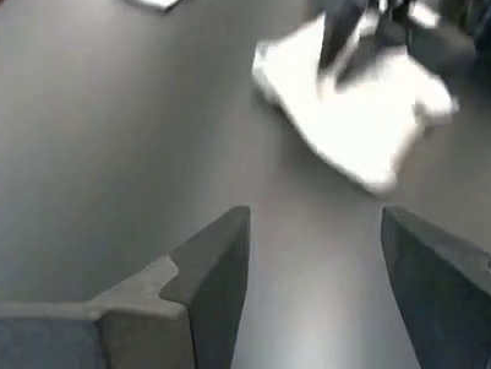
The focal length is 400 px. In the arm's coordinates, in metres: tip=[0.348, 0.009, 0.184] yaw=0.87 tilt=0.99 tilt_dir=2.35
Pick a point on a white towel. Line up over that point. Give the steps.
White towel: at (358, 99)
Spot straight below the gripper: (258, 348)
Offset right in the image ≈ 0.083 m
Offset up in the image ≈ 0.207 m
Image right, in the arm's axes = (cos(yaw), sin(yaw)) = (cos(0.87), sin(0.87)) = (0.645, 0.764)
Image up, in the arm's axes = (-sin(yaw), cos(yaw)) = (-0.764, 0.645)
Move = offset right × image right + offset up × image up = 0.083 × (0.645, 0.764) + 0.207 × (-0.764, 0.645) = (-0.105, 0.197) m
Target = tip + move = (0.348, 0.009) + (-0.105, 0.197) = (0.243, 0.206) m
Distance to move = √((-0.105)² + 0.197²) = 0.223 m
Lined up before moving (within 0.02 m)? 0.223 ≥ 0.02, so no
